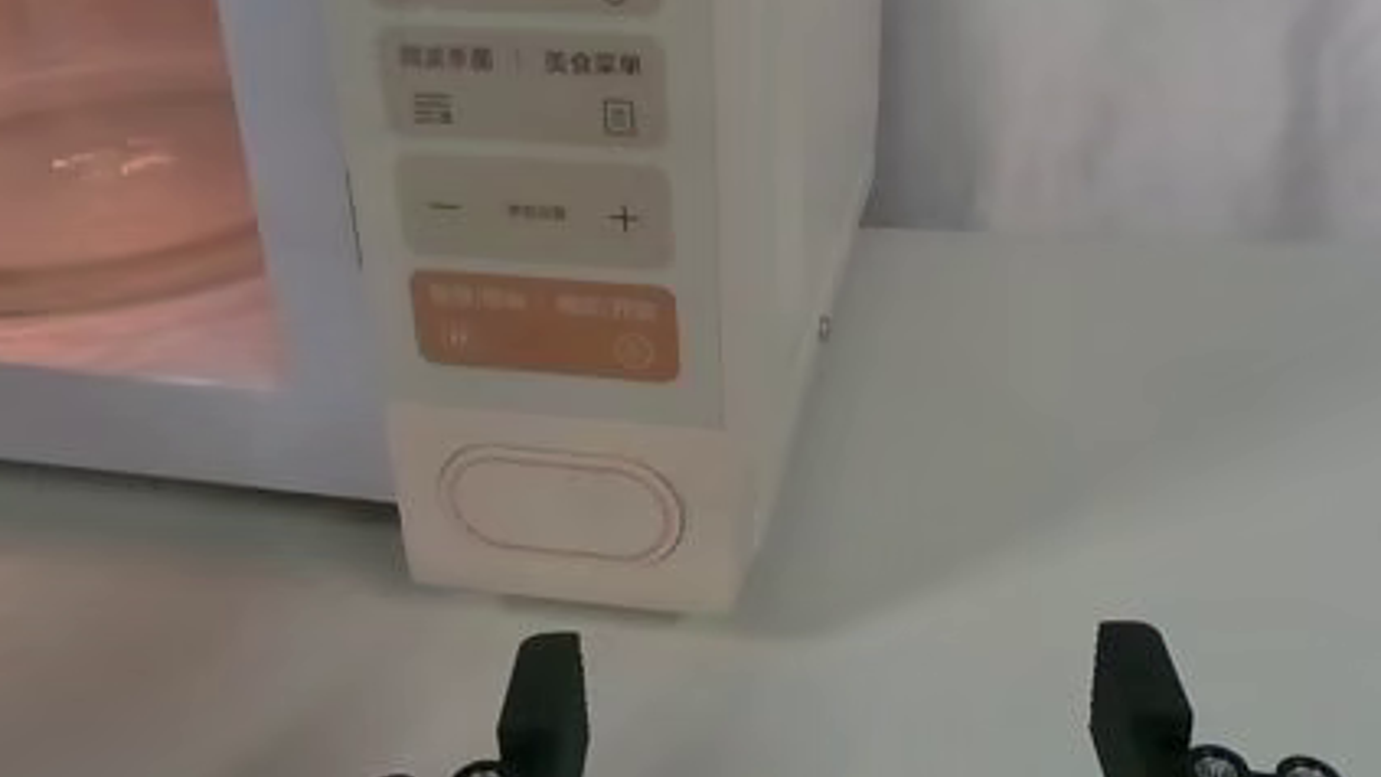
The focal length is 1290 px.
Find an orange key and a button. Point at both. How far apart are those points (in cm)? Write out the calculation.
Orange key: at (543, 328), depth ≈ 27.5 cm
Button: at (566, 504), depth ≈ 29.5 cm
Difference across the image ≈ 4.2 cm
Depth difference = 29.5 − 27.5 = 2.0 cm
Straight-line distance = √(difference across the image² + depth difference²) = √(4.2² + 2.0²) = 4.7 cm
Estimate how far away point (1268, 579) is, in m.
0.335
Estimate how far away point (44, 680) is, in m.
0.300
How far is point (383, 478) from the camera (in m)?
0.328
